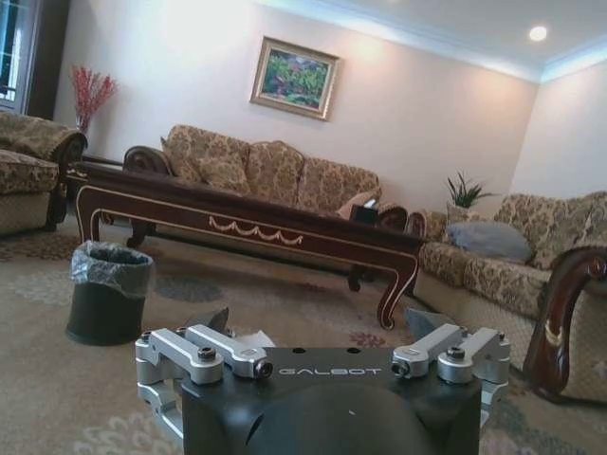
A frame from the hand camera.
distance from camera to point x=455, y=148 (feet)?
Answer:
13.0 feet
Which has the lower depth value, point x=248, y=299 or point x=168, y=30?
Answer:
Point x=248, y=299
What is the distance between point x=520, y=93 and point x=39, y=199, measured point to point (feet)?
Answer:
14.8 feet
